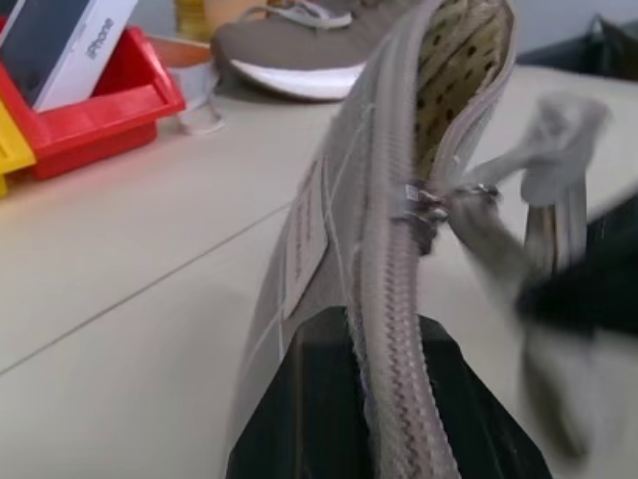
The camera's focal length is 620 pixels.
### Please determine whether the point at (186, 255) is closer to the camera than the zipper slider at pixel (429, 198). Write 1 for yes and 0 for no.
0

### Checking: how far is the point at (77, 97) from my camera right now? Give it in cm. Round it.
Close to 41 centimeters.

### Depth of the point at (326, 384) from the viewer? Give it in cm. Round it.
About 7 centimeters from the camera.

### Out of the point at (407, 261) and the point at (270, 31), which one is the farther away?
The point at (270, 31).

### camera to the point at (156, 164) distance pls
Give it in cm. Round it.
42 centimeters from the camera.

